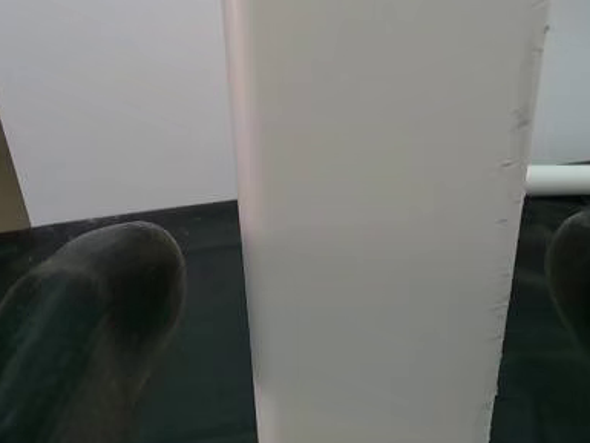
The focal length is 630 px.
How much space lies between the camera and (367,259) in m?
0.091

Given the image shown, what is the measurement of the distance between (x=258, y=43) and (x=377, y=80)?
0.016m

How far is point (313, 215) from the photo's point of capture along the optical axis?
0.089 meters

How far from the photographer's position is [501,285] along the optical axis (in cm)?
9.3

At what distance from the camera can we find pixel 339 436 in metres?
0.108

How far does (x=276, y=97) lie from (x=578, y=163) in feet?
2.225

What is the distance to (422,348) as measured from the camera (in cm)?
9.8

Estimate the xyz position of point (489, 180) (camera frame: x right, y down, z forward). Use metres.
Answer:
(0.027, -0.006, 0.085)

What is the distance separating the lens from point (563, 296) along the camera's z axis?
0.308 feet

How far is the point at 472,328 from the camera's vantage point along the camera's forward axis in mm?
97

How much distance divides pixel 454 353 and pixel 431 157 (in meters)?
0.034

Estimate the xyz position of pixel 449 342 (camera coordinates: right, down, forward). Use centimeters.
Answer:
(2.5, 1.9, 9.8)

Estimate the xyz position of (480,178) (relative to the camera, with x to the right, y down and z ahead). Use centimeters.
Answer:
(2.6, -0.6, 8.5)

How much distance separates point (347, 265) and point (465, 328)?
0.022m

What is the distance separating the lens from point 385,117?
0.082 meters

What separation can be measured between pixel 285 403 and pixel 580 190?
0.612 meters

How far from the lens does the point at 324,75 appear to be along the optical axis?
0.265 feet
